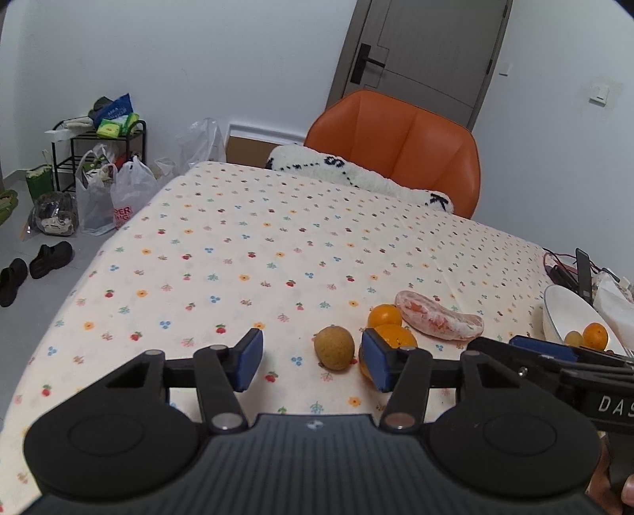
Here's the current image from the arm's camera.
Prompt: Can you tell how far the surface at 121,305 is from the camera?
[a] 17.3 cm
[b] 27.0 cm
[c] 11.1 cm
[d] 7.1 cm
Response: a

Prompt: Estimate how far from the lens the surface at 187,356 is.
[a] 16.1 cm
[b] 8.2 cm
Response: a

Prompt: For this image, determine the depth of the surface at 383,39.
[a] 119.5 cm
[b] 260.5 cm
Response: a

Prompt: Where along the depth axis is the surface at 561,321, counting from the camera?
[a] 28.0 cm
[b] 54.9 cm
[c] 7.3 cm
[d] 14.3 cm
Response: a

